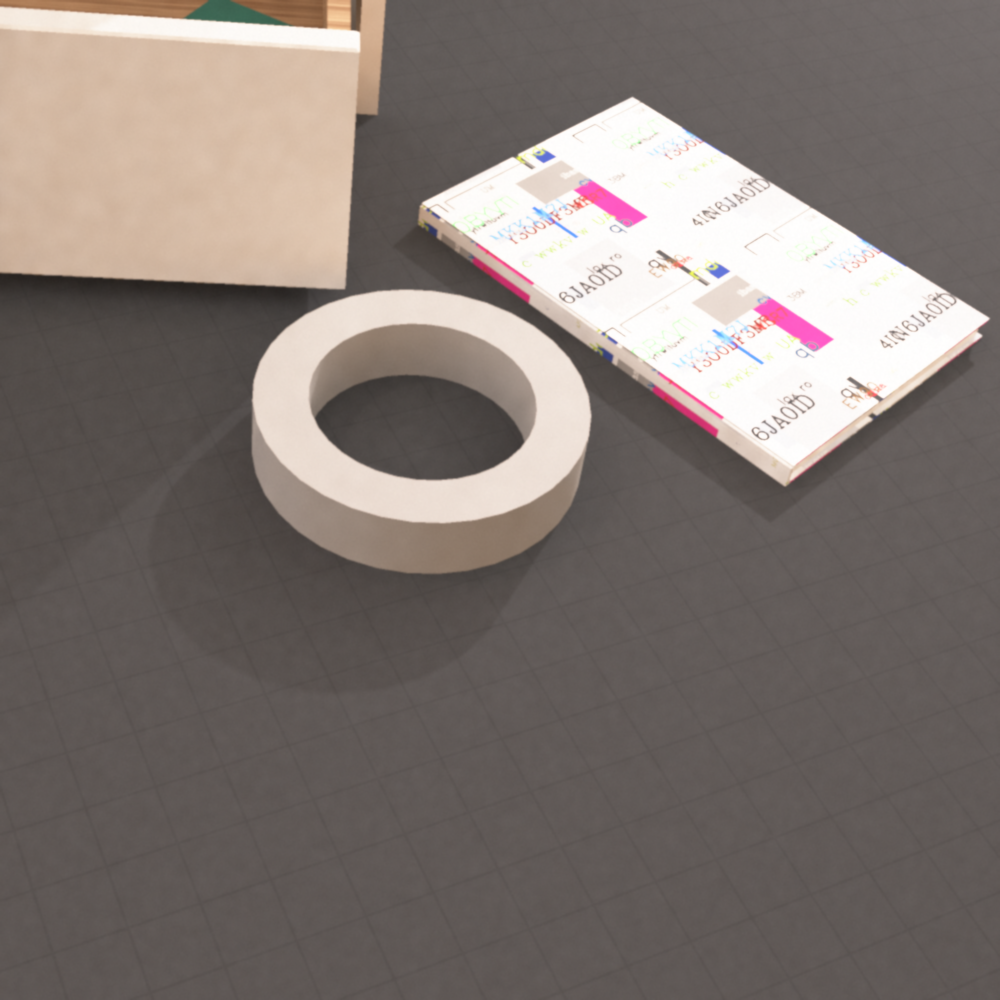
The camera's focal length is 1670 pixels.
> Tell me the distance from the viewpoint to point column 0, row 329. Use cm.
Around 59.1 centimetres.
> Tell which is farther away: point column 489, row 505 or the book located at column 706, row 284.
The book located at column 706, row 284 is deeper.
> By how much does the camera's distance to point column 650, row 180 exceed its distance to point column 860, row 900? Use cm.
Point column 650, row 180 is 21.2 centimetres farther back.
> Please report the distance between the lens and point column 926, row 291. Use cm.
Roughly 65.2 centimetres from the viewpoint.
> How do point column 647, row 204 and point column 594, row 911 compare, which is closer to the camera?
Point column 594, row 911, I think.
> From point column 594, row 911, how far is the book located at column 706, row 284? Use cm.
Best guess: 27.1 centimetres.
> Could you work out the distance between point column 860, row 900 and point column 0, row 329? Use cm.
About 34.8 centimetres apart.
